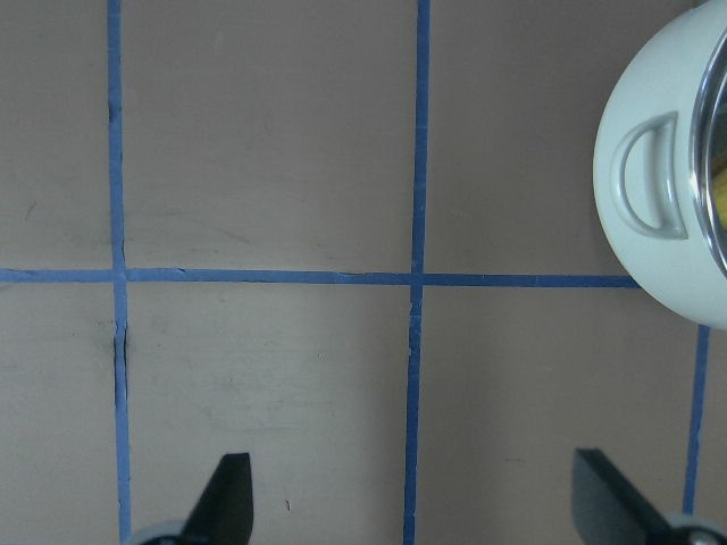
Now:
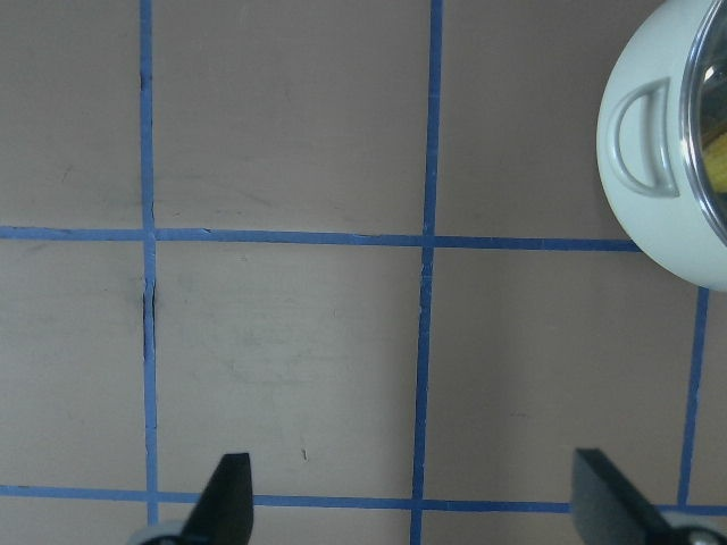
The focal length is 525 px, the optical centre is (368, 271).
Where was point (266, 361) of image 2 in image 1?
[246, 408]
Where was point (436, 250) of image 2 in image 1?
[426, 288]
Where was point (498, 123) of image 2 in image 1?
[489, 154]
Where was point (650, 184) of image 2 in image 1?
[656, 225]
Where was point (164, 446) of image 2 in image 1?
[137, 500]
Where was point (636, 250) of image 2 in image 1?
[635, 286]
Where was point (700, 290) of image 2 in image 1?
[700, 328]
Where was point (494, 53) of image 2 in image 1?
[484, 82]
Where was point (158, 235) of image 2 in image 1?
[129, 276]
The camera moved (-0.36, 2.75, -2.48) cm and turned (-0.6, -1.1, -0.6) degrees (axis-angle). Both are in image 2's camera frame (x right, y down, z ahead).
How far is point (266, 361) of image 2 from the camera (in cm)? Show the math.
In image 1: (246, 408)
Lens distortion: small
Corrected for the turn = (246, 408) rotated by (0.6, 1.1, 0.6) degrees = (255, 400)
Shift in y = 400 − 361 = 39 px
Pixels from centre = 400 − 271 = 129 px
Depth = (focal length × move down − pixels from centre × move ahead) / shift = (525 × 2.75 − 129 × (-2.48)) / 39 = (1443.75 − (-319.92)) / 39 = 1763.67 / 39 = 45.2 cm
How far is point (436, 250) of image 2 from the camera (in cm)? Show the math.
In image 1: (426, 288)
Lens distortion: small
Corrected for the turn = (426, 288) rotated by (0.6, 1.1, 0.6) degrees = (436, 283)
Shift in y = 283 − 250 = 33 px
Pixels from centre = 283 − 271 = 12 px
Depth = (focal length × move down − pixels from centre × move ahead) / shift = (525 × 2.75 − 12 × (-2.48)) / 33 = (1443.75 − (-29.76)) / 33 = 1473.51 / 33 = 44.7 cm
